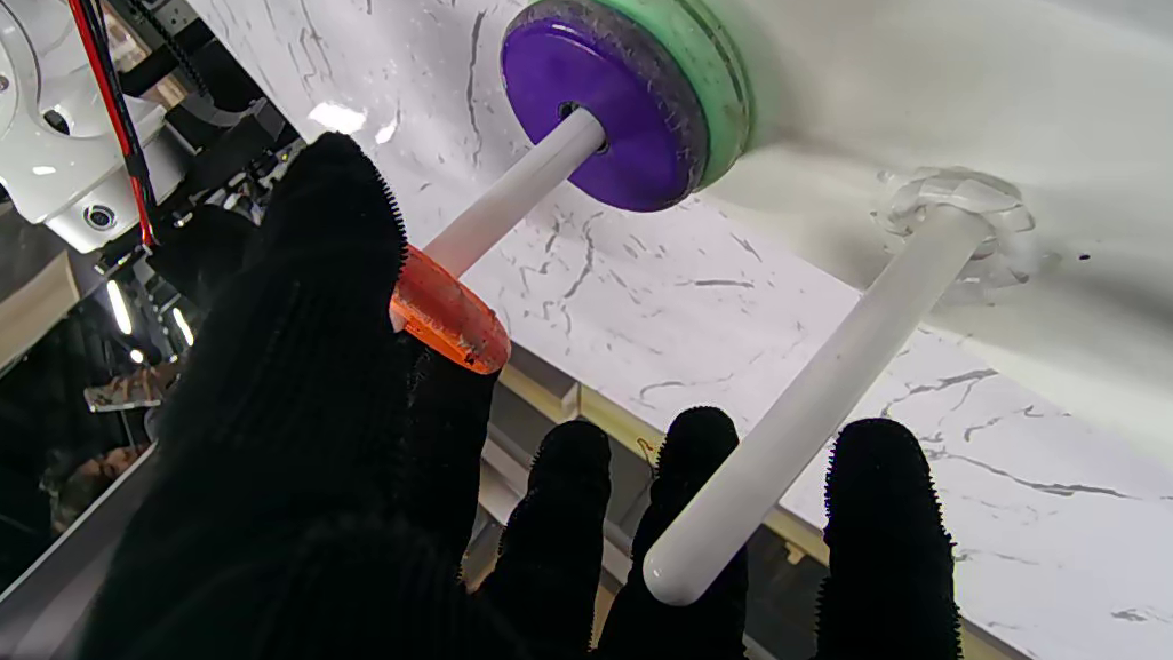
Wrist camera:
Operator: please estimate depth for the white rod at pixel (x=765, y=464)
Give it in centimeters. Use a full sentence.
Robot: The camera is separated from the white rod at pixel (x=765, y=464) by 9.9 centimeters.
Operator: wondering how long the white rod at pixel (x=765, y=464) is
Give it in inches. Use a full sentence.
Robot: In the real world, the longest dimension of the white rod at pixel (x=765, y=464) is about 3.4 inches.
